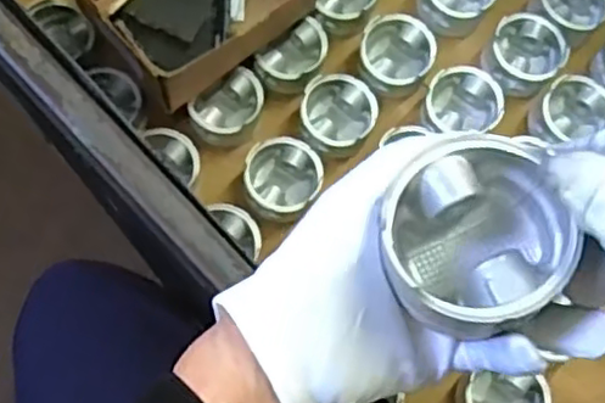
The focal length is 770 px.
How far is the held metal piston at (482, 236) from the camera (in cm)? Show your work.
Opposite edges: (482, 133), (482, 338)
Actual size ≈ 8.7 cm
Apparent size = 338 - 133 = 205 px
Depth = focal length · actual size / apparent size = 770 · 8.7 / 205 = 32.7 cm
